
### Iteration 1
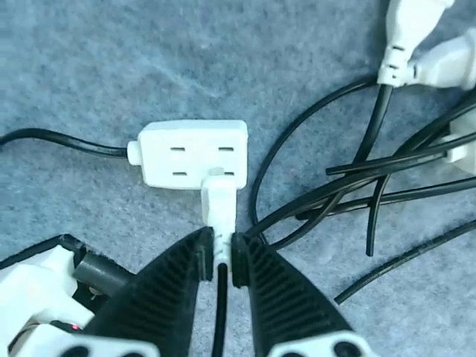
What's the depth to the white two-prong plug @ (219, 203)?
13.3 centimetres
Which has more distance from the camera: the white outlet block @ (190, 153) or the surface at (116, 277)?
the surface at (116, 277)

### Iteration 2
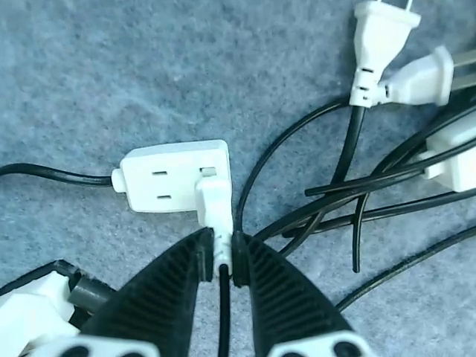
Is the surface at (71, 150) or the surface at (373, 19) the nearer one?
the surface at (373, 19)

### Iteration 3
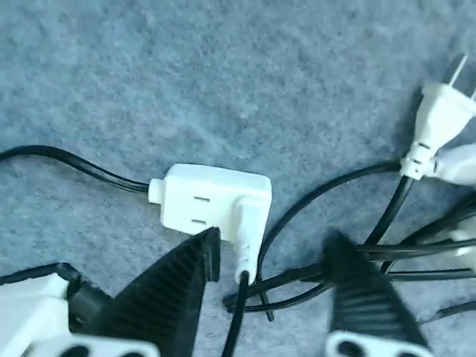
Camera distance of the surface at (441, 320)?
20.3 centimetres
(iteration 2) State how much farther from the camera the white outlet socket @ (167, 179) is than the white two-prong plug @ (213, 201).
2.1 centimetres
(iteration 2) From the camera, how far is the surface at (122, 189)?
16.3 centimetres
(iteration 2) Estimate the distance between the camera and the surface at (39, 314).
17.7 centimetres
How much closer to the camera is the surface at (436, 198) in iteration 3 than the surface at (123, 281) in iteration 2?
2.9 centimetres
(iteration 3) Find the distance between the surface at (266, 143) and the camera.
16.2 centimetres
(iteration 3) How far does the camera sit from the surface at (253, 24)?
14.3 centimetres
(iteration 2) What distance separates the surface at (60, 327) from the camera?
18.1 centimetres
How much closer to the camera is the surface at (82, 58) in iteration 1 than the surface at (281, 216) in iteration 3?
2.4 centimetres
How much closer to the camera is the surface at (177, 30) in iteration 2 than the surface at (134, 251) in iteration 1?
5.1 centimetres
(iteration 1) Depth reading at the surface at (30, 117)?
16.5 centimetres
